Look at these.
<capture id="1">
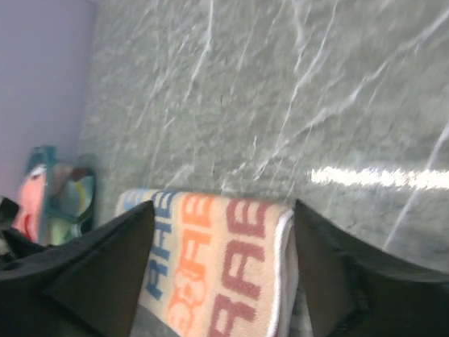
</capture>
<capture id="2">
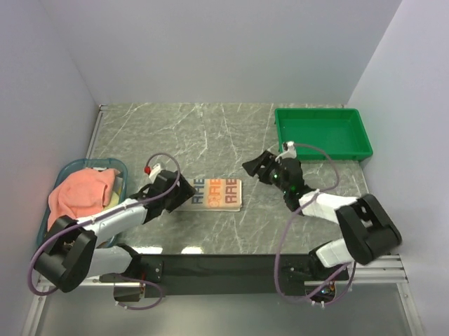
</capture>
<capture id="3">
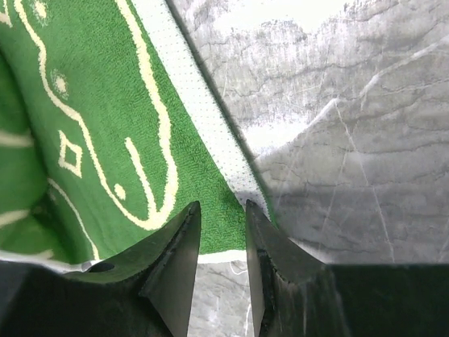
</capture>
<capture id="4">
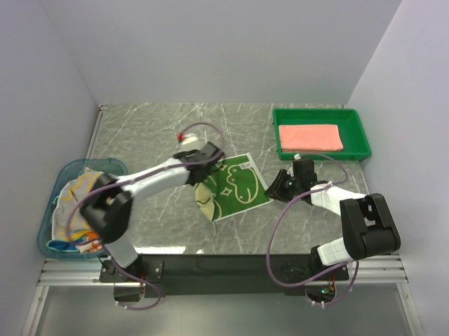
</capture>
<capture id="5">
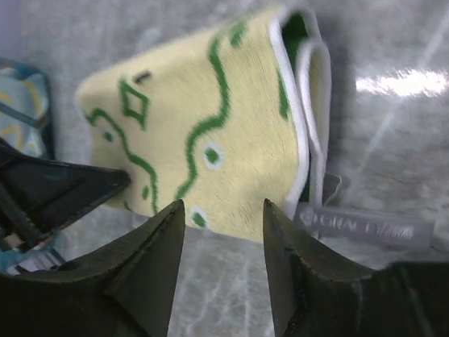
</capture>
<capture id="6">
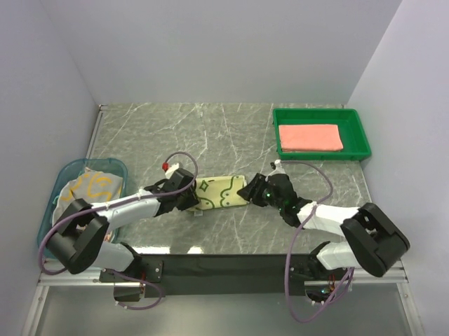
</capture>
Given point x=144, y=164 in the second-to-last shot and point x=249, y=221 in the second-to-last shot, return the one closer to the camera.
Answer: Point x=249, y=221 in the second-to-last shot
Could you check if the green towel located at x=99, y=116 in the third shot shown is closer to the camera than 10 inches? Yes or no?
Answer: Yes
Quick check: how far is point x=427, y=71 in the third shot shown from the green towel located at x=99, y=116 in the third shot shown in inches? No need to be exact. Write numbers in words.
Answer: Seven inches
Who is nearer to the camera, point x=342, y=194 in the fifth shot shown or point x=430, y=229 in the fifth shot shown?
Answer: Point x=430, y=229 in the fifth shot shown
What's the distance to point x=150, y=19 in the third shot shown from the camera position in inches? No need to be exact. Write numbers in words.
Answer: Six inches
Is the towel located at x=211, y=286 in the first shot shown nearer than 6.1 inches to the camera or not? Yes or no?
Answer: No
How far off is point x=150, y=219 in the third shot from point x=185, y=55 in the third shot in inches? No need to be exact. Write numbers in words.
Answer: Four inches
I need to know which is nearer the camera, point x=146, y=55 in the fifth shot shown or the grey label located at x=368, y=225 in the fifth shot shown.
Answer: The grey label located at x=368, y=225 in the fifth shot shown
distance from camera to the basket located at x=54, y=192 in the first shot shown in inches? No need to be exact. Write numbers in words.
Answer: Twenty-one inches
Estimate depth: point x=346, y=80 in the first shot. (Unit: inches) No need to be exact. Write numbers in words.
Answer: Eight inches
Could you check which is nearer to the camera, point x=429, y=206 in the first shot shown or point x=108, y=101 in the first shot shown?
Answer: Point x=429, y=206 in the first shot shown
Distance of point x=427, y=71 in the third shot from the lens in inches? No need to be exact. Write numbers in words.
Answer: Three inches
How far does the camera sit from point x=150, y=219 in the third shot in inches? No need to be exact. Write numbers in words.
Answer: Eight inches
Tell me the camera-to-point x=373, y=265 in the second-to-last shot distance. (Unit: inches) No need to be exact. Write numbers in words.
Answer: Six inches
